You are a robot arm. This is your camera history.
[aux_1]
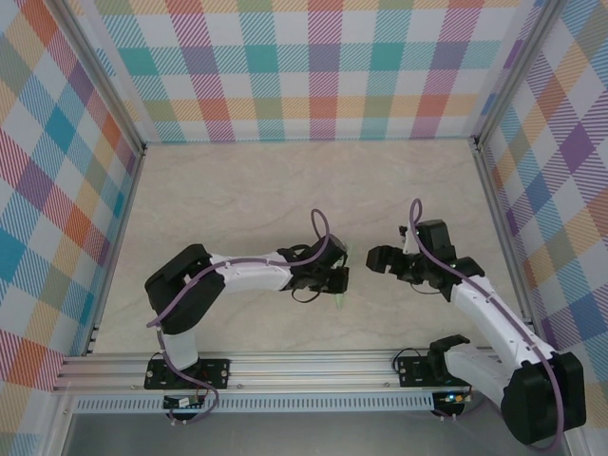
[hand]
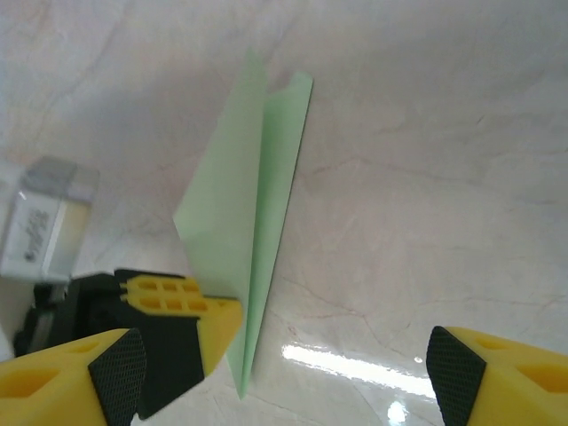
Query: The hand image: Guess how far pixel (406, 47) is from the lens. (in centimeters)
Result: 17.4
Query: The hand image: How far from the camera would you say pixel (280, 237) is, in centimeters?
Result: 21.9
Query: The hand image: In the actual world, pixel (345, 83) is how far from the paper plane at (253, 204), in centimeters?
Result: 8.5
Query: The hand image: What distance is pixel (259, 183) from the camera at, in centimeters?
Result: 22.9
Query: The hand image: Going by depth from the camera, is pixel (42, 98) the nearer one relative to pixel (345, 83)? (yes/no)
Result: No.
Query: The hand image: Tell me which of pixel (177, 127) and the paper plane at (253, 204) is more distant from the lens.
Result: pixel (177, 127)
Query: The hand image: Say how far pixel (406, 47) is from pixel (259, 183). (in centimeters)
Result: 11.4
